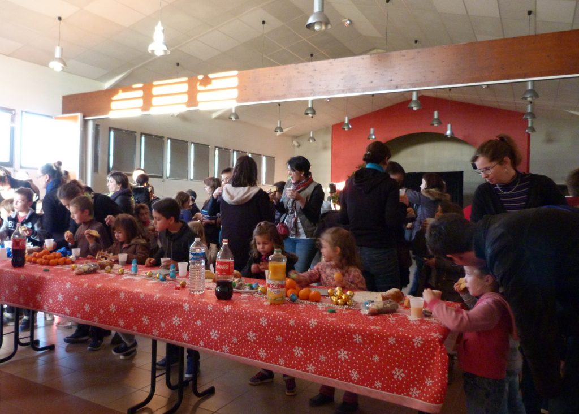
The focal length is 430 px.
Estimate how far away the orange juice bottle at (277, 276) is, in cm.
191.1
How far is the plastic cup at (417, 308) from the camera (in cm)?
171.9
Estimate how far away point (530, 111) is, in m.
9.32
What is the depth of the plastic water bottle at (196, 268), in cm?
216.2
